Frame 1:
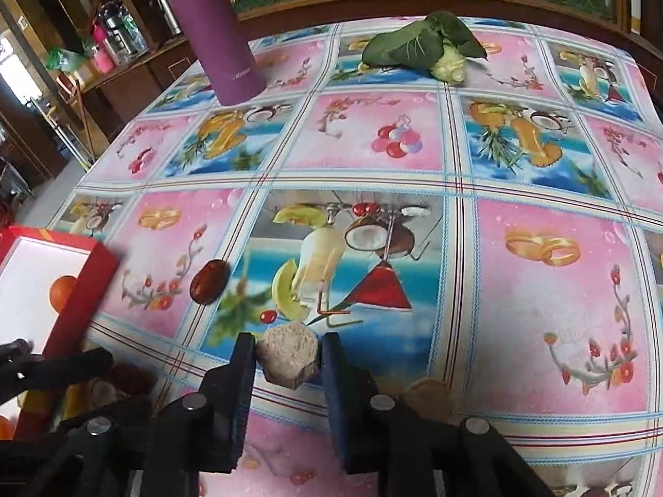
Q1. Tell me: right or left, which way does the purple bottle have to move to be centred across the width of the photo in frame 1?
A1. right

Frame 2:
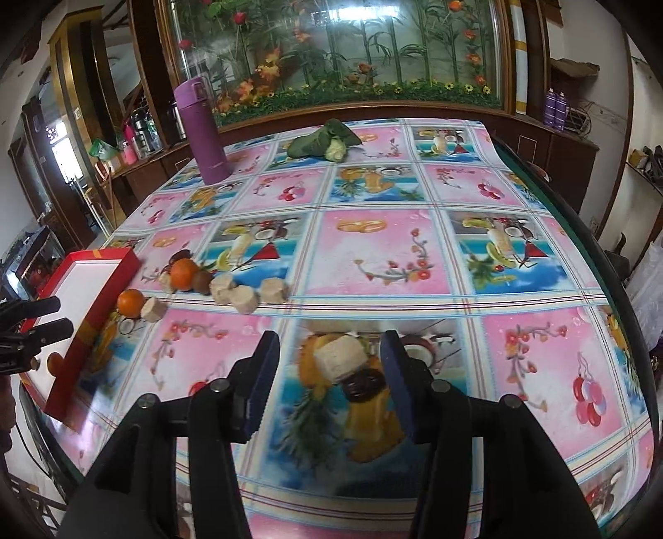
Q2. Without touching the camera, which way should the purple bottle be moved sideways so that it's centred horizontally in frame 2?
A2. right

